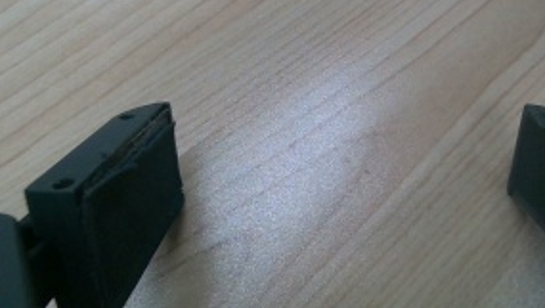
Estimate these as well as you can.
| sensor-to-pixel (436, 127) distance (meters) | 0.107 |
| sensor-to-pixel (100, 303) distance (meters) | 0.070 |
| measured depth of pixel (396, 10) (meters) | 0.122 |
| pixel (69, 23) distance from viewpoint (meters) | 0.128 |
